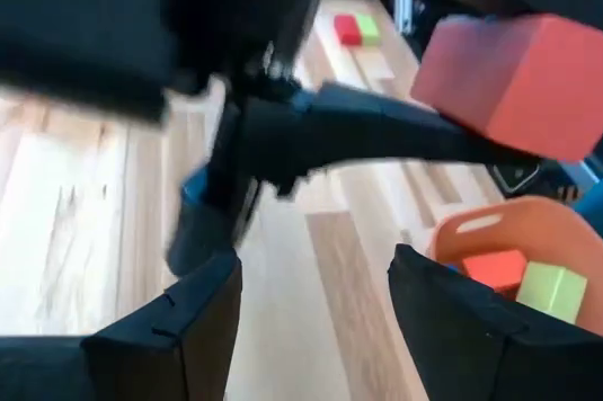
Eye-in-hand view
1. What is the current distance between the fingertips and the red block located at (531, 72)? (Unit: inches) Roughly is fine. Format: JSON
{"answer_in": 3}
